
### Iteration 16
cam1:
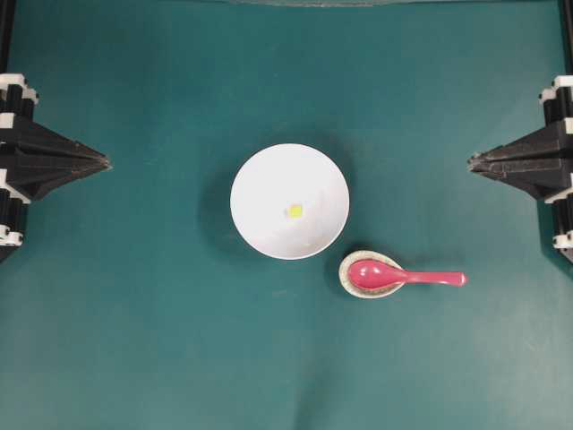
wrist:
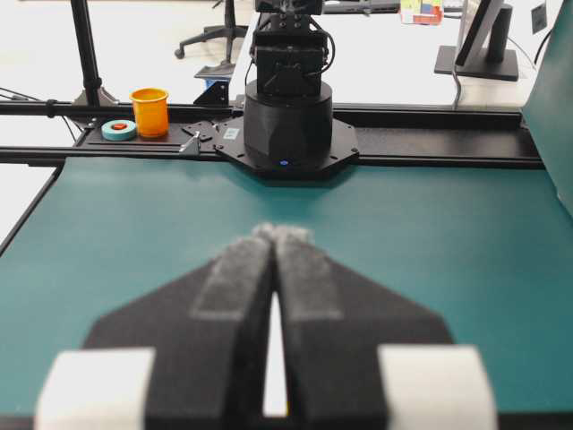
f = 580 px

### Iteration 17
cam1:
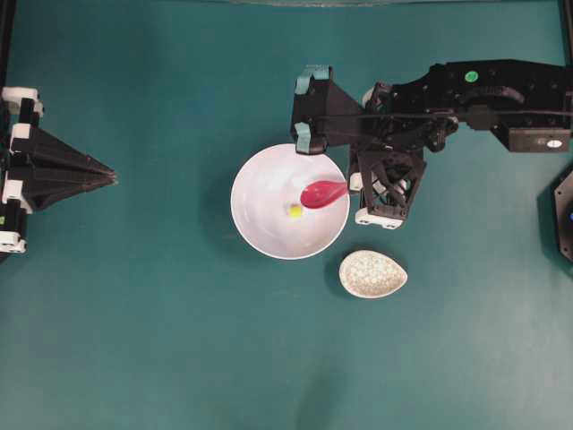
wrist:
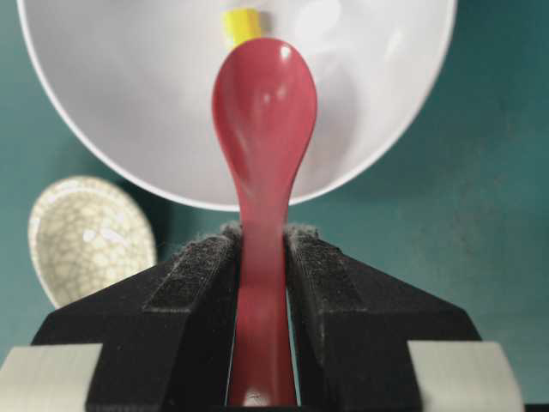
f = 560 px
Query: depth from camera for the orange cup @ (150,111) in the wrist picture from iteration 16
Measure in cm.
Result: Around 87.8 centimetres.
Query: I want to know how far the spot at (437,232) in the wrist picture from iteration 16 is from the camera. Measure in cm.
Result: Approximately 68.5 centimetres.
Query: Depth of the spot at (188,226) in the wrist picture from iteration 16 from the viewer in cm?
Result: Approximately 68.5 centimetres.
